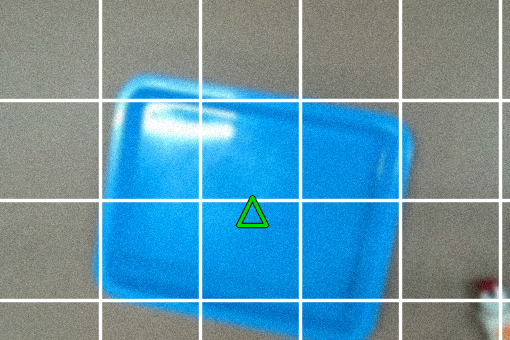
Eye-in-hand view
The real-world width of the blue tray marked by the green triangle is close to 0.33m.
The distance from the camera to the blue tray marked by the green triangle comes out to 0.58m.
